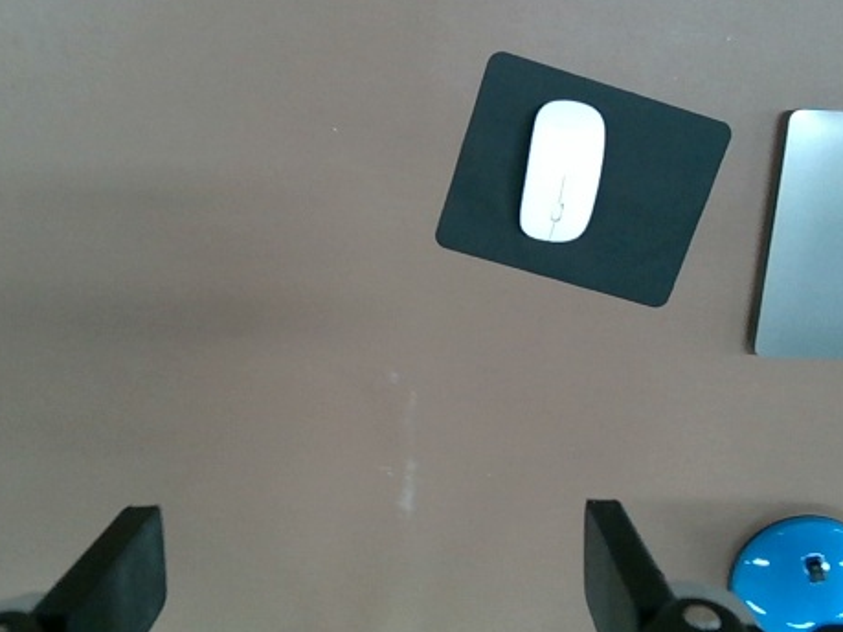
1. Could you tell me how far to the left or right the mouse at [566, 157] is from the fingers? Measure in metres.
0.121 m to the right
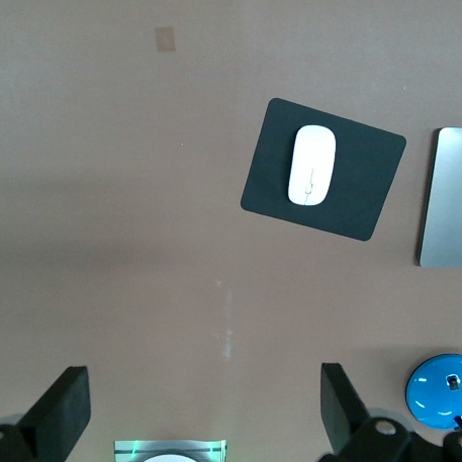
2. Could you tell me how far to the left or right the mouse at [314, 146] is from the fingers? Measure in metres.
0.123 m to the right
